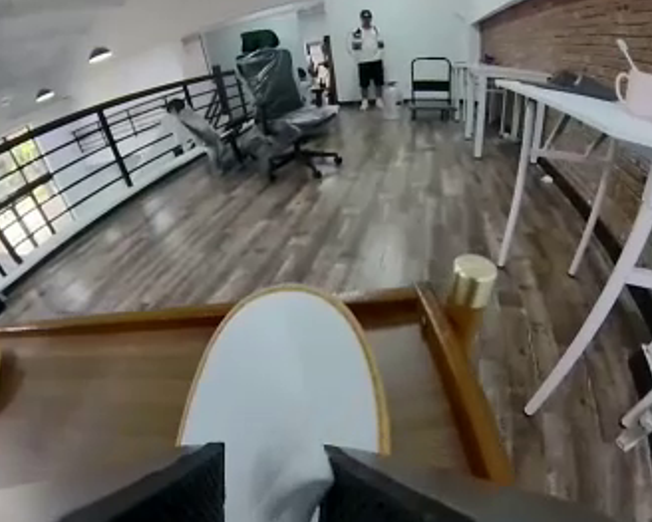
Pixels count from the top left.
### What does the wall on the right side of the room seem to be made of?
It seems to be made of brick.

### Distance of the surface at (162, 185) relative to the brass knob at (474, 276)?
11 ft

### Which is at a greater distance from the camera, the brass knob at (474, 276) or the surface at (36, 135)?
the surface at (36, 135)

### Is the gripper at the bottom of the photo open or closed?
Closed on white cloth-like material

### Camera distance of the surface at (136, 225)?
7 ft

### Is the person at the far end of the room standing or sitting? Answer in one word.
Standing

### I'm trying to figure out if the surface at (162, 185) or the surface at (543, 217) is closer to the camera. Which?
the surface at (543, 217)

